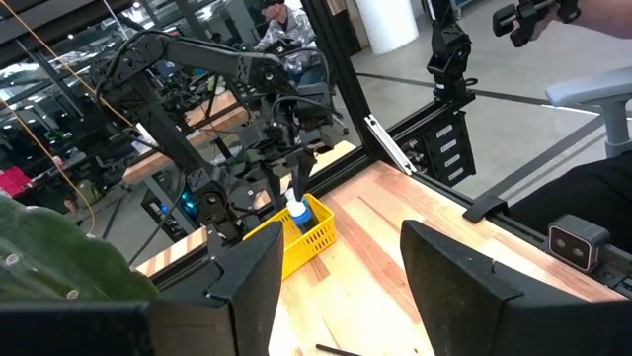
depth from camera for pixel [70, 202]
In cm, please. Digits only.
417.7
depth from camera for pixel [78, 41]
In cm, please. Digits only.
353.2
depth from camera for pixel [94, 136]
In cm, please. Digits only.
391.7
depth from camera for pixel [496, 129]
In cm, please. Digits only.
210.2
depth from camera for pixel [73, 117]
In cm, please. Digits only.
379.4
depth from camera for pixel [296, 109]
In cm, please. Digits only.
57.4
